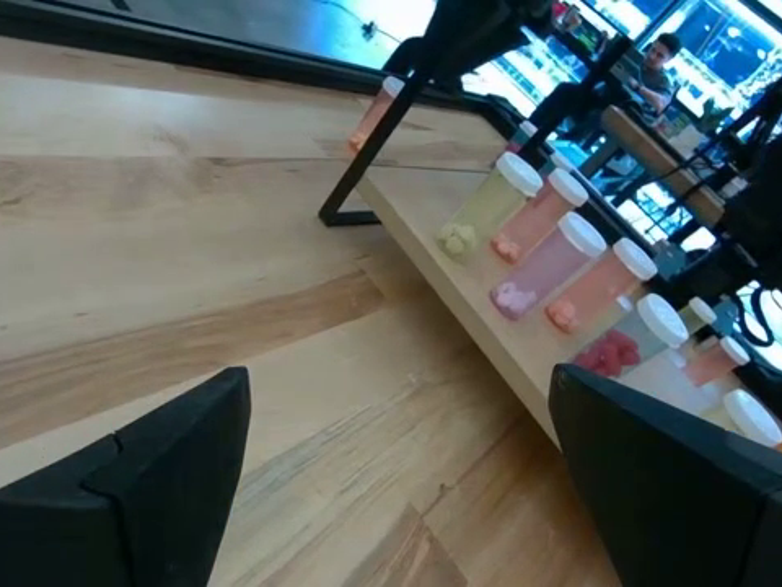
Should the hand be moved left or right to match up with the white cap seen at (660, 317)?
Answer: right
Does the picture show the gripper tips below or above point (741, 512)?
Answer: above
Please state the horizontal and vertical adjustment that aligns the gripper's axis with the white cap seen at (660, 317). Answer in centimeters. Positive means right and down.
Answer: (13.4, 3.7)
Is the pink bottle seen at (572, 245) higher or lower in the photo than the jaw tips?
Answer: higher
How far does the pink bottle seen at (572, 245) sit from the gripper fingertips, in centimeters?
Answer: 19.0
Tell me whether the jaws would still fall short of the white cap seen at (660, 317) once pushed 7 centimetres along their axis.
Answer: yep
